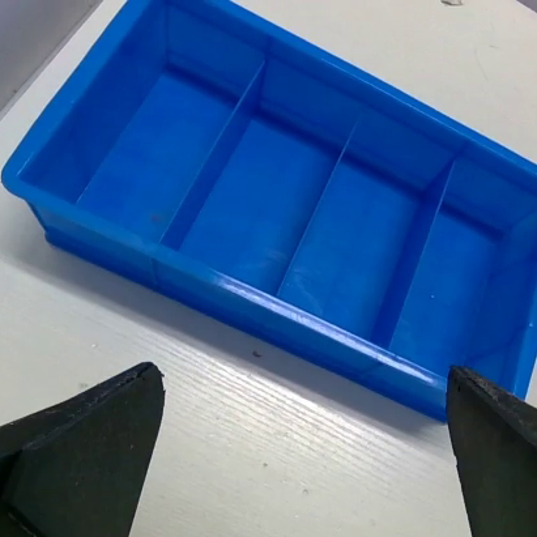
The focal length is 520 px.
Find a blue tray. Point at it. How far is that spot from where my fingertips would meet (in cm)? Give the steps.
Where the fingertips would meet: at (302, 376), depth: about 14.9 cm
Blue tray: at (213, 160), depth: about 36.6 cm
Forward = object depth - fingertip depth = 36.6 - 14.9 = 21.7 cm
Right of the fingertips: about -7.1 cm
Down from the fingertips: about -13.0 cm
Total distance = sqrt(forward^2 + right^2 + down^2) = sqrt(21.7^2 + (-7.1)^2 + (-13.0)^2) = 26.3 cm
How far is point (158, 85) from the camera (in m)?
0.41
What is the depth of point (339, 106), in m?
0.39
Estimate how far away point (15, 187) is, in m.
0.28
